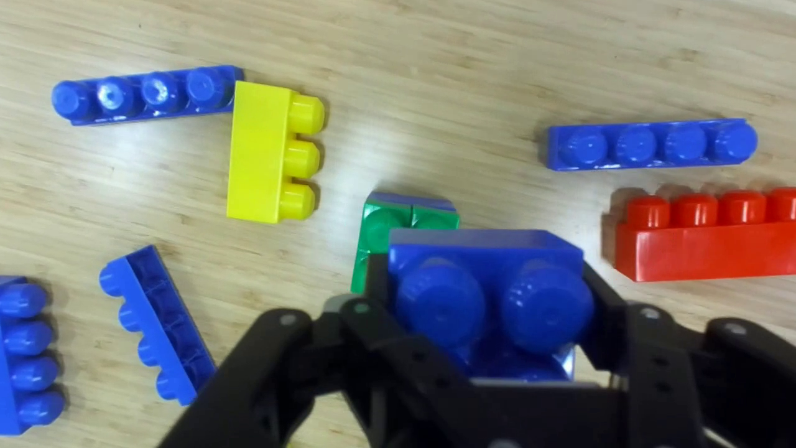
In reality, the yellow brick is 6.2 cm wide.
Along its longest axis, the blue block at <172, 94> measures 12.6 cm.
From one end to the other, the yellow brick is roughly 9.6 cm.
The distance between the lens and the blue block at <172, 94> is 31.2 cm.
